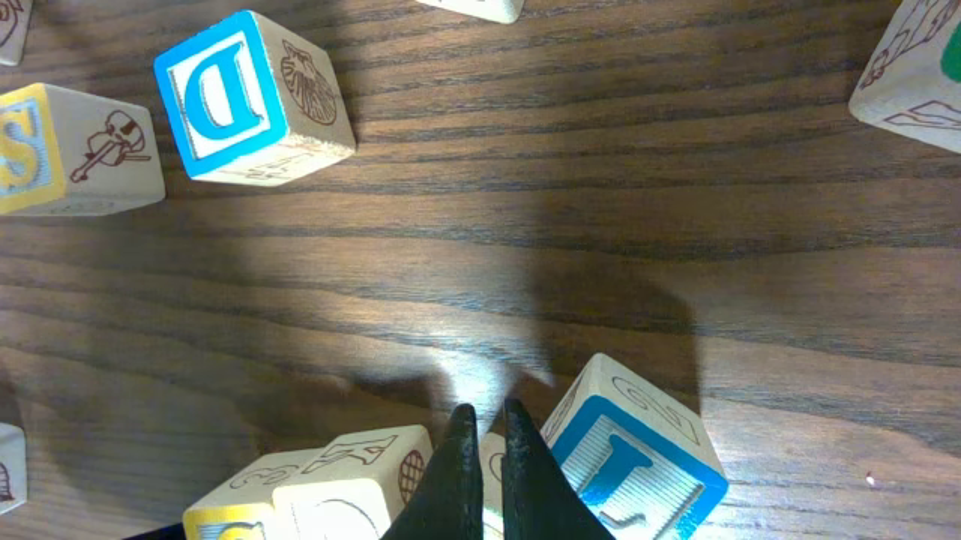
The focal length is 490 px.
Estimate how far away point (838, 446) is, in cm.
10.9
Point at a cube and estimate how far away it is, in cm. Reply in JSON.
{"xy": [251, 96], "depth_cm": 10.7}
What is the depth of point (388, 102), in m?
0.130
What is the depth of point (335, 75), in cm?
13.4
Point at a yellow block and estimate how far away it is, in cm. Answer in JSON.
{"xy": [32, 165], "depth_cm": 12.7}
